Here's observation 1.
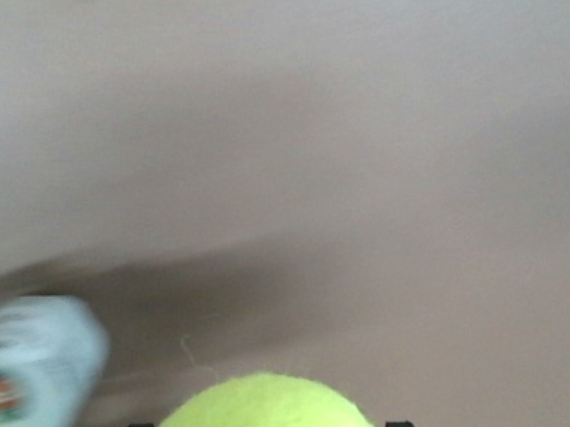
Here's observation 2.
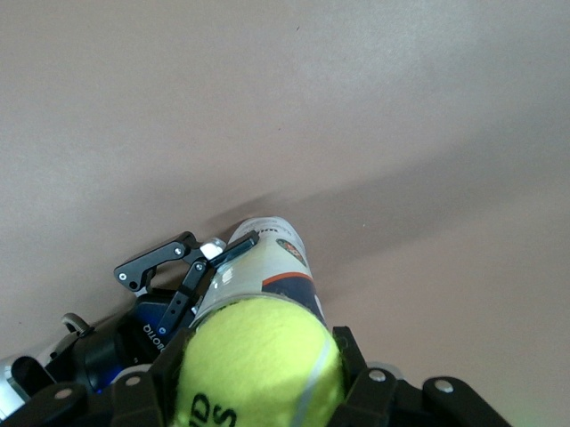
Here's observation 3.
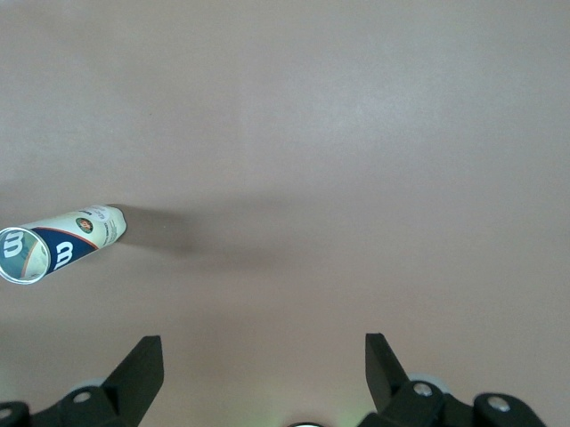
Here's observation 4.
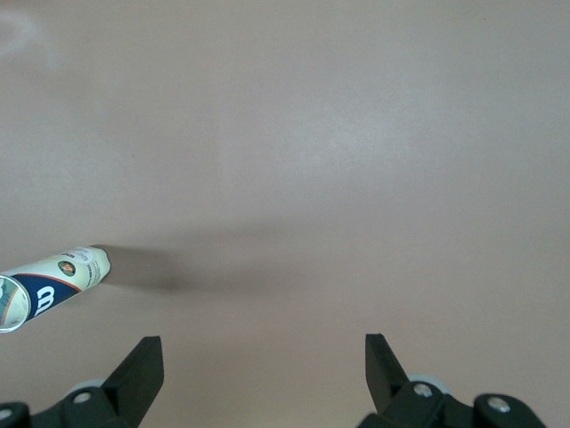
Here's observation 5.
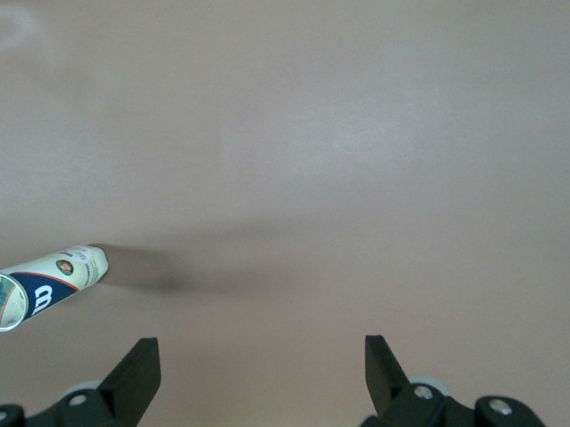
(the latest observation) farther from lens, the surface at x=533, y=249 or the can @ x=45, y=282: surface at x=533, y=249
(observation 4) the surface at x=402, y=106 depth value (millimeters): 595
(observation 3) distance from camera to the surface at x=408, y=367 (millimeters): 662
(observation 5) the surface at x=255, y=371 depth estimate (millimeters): 655
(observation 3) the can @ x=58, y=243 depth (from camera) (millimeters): 454
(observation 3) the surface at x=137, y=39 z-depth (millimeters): 575
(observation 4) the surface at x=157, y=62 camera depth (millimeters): 597
